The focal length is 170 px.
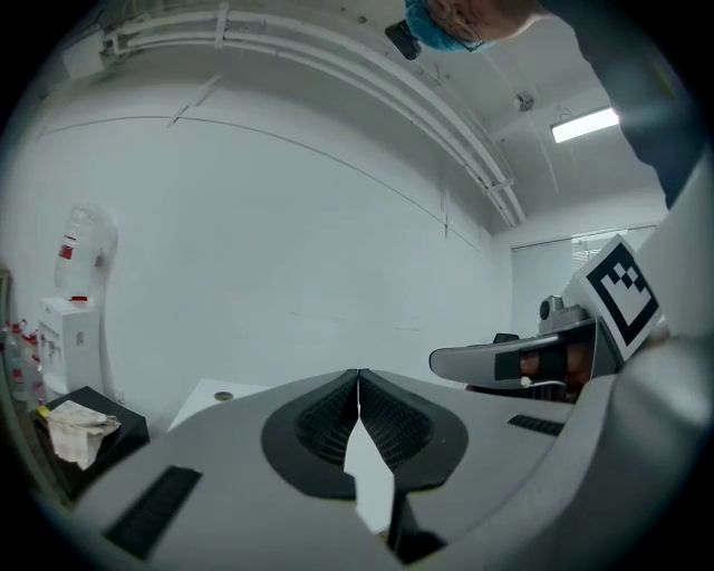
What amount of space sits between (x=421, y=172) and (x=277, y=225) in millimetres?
1497

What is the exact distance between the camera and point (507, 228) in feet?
6.42

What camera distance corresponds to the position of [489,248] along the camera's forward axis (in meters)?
2.05

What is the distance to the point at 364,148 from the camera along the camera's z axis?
1.15 metres

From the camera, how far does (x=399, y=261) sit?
3.969ft

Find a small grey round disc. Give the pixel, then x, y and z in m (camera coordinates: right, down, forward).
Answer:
(222, 396), at (-0.448, 0.372, 0.416)

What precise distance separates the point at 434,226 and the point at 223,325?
173.6 centimetres

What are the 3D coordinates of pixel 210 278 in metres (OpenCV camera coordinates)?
(-0.714, -0.038, 0.675)

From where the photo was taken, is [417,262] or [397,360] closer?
[397,360]

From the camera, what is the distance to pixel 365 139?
45.86 inches

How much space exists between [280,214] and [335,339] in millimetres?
774

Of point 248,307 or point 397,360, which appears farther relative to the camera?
point 397,360

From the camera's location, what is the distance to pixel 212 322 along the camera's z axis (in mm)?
667

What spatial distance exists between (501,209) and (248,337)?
9.421ft

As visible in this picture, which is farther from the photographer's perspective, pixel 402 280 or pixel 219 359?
pixel 402 280

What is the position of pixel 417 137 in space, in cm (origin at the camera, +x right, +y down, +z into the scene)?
(72.0, -174.1, 153.3)

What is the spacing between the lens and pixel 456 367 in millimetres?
115

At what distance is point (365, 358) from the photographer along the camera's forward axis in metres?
1.03
